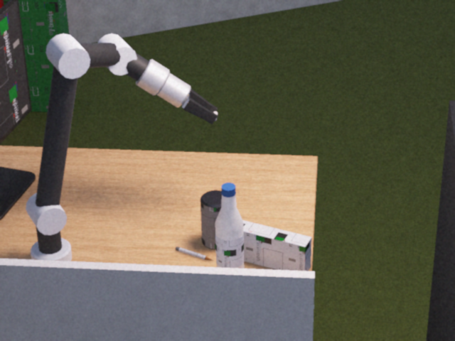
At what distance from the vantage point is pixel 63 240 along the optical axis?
2.595 meters

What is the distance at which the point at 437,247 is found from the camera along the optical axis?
3.004m

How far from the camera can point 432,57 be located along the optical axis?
529.6 centimetres

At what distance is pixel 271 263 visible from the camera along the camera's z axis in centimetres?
254.5

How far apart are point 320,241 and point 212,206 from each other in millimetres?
1629

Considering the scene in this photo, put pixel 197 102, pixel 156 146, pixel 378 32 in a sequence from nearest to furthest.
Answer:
1. pixel 197 102
2. pixel 156 146
3. pixel 378 32

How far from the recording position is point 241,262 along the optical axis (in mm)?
2495

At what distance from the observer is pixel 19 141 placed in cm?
474.4

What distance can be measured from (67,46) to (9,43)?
51.8cm

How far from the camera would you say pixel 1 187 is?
282.8cm

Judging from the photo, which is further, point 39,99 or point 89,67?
point 39,99

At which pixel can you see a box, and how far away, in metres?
[276, 248], 2.517 metres

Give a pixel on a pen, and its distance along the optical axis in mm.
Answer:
(193, 253), 2591 mm

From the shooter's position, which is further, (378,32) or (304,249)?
(378,32)

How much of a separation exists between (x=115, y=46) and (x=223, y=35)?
9.995ft

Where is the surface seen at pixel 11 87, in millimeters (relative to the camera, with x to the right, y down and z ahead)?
(-526, -202, 2845)

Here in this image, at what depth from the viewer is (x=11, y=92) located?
2.845m

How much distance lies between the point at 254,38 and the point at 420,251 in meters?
1.782

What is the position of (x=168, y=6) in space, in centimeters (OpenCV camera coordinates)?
(-27.8, -78.0, 552.7)
